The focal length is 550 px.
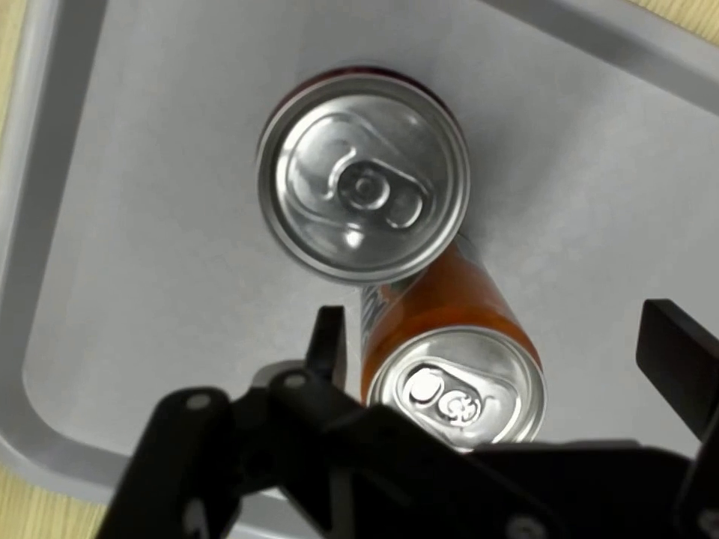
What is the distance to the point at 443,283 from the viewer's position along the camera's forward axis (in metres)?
0.177

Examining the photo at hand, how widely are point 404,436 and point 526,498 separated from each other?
2.3cm

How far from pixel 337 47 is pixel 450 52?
0.046 m

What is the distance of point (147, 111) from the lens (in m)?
0.231

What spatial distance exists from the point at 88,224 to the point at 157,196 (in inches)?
1.32

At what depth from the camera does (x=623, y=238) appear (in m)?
0.249

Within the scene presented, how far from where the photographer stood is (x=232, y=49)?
0.730 ft

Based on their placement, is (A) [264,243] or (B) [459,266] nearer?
(B) [459,266]

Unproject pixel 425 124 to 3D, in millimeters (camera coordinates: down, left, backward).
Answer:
(-35, -16, -132)

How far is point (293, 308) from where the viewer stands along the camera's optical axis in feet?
0.862

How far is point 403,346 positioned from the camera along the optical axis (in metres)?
0.156

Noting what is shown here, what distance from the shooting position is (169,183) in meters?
0.241

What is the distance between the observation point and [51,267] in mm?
255

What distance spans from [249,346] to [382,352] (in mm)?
126

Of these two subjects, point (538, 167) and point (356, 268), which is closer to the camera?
point (356, 268)

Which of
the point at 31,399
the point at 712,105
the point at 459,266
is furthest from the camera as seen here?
the point at 31,399

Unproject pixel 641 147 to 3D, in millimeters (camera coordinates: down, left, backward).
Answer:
(-54, -124, -234)

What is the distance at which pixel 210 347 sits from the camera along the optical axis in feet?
0.886

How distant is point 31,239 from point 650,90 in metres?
0.272

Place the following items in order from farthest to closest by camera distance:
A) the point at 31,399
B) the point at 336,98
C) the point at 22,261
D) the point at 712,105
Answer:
the point at 31,399, the point at 22,261, the point at 712,105, the point at 336,98

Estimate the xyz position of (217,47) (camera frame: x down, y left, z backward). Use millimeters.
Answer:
(-89, 57, -222)

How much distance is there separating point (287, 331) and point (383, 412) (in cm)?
17.6
